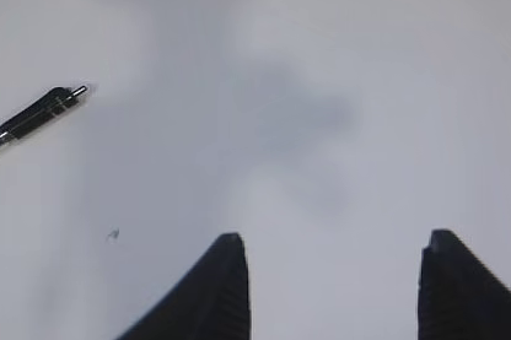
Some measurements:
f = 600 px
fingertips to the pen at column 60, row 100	320 millimetres.
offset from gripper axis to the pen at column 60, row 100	Left by 168 millimetres; down by 73 millimetres.
